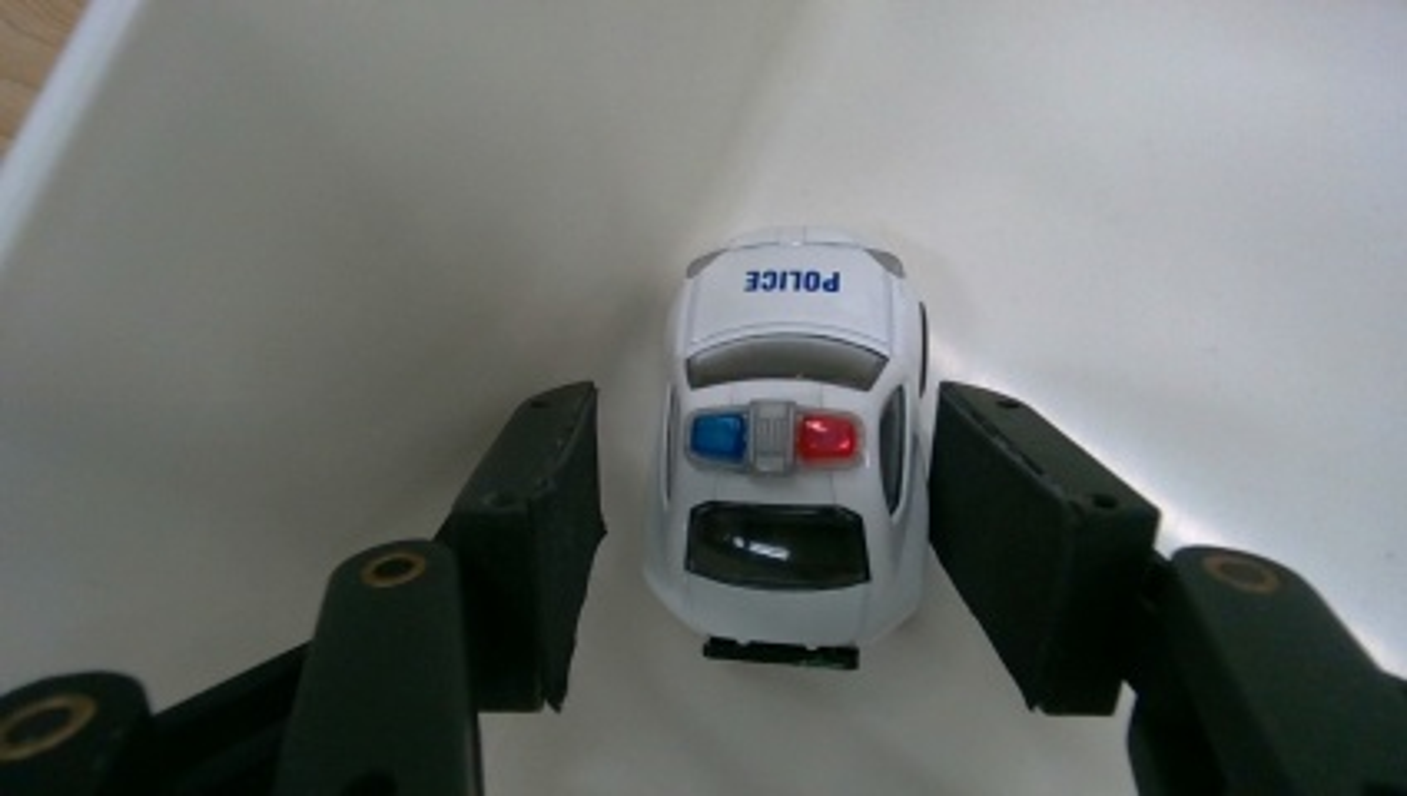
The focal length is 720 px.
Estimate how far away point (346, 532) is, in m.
0.089
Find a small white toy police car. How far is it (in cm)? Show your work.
Location: (788, 502)
Endpoints: (786, 230), (786, 645)
Size in pixels = 645 - 230 = 415 px
Actual size ≈ 5.3 cm
Depth = focal length × actual size / size in pixels = 720 × 5.3 / 415 = 9.2 cm
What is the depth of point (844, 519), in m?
0.085
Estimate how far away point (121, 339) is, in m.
0.057
